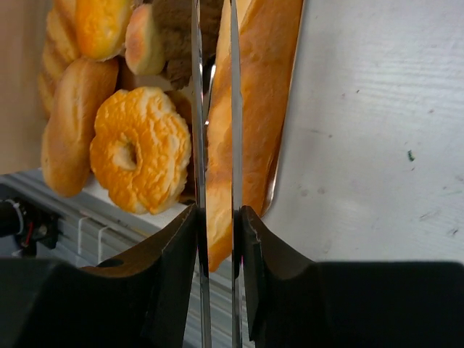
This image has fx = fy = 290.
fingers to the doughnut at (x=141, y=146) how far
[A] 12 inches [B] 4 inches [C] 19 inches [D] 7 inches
D
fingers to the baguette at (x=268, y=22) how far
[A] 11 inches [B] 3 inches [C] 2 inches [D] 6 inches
D
